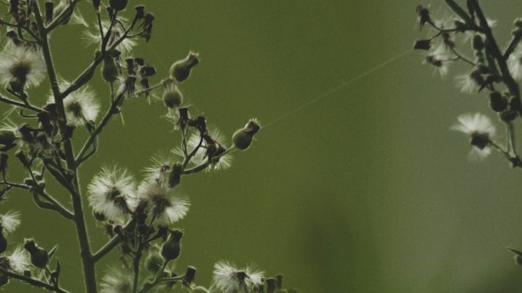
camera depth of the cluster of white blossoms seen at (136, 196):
0.252 meters
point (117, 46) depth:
0.264 meters
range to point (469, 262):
0.389 meters
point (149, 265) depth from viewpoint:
0.250 meters
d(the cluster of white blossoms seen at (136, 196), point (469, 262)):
0.166 meters
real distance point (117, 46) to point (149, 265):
0.053 meters
